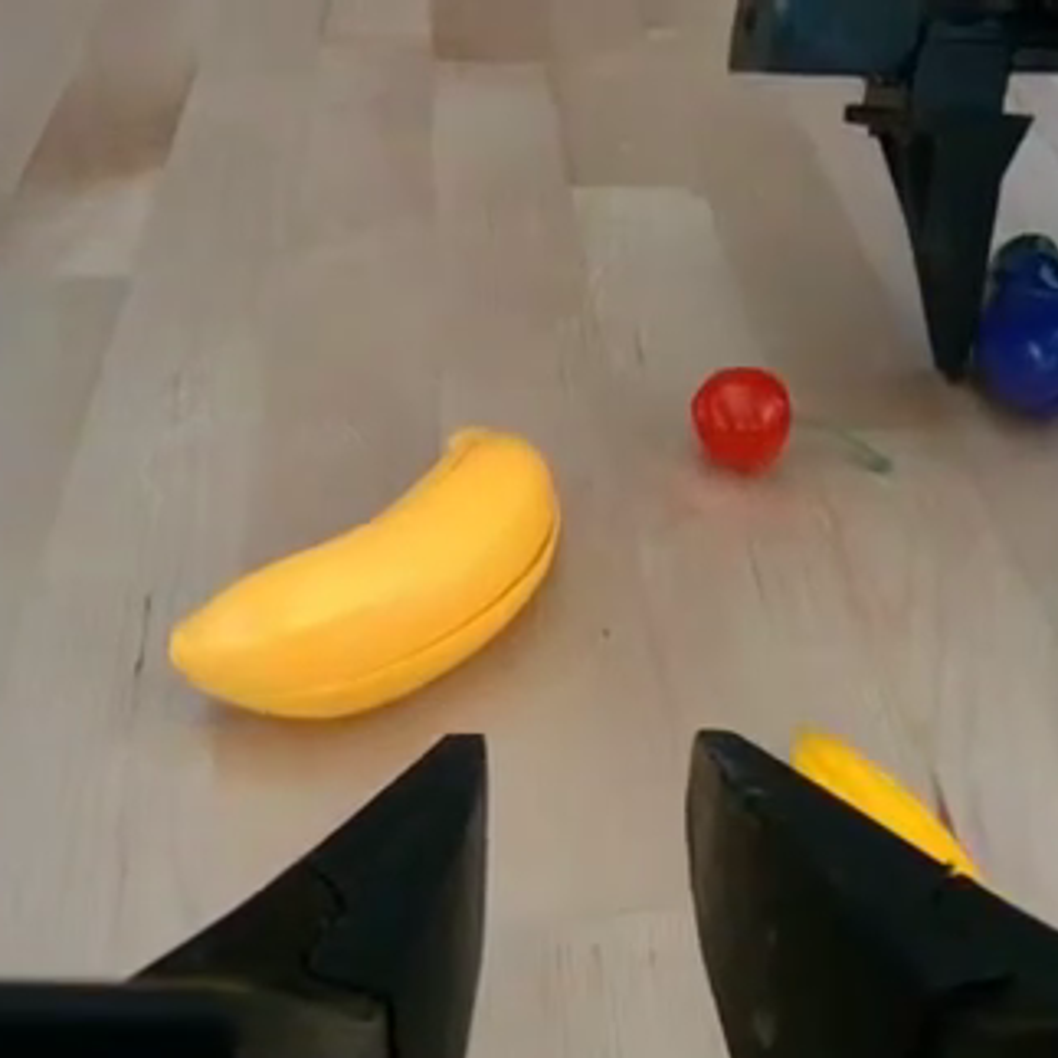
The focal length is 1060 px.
For a person standing opposite the camera and facing it, which side of the banana at (368, 610) is the red cherry at (741, 404) on from their point of view, right or left? left
Splitting the image with a vertical line between the banana at (368, 610) and the red cherry at (741, 404), is the banana at (368, 610) in the left or right part? left
